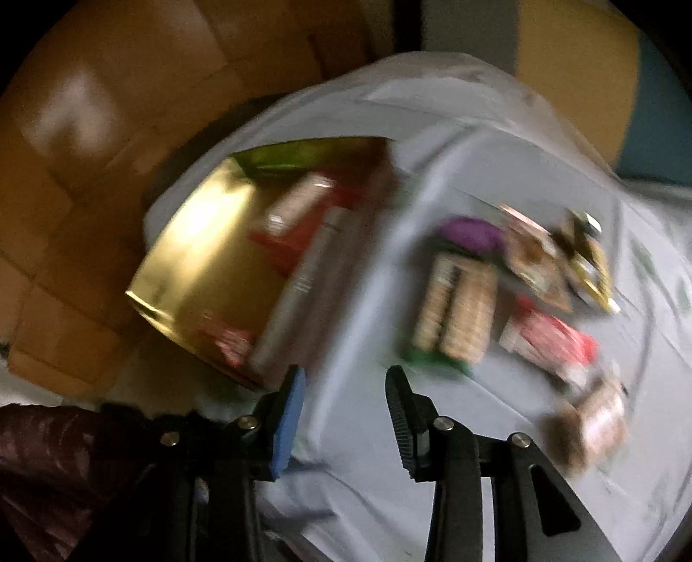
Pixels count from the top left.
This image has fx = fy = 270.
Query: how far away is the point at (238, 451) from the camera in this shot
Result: roughly 63mm
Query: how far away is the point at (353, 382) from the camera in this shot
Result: roughly 198mm
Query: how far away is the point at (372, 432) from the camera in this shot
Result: roughly 178mm
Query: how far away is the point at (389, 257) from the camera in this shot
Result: roughly 237mm
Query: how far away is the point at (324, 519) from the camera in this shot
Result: roughly 154mm
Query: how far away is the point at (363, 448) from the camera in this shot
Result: roughly 175mm
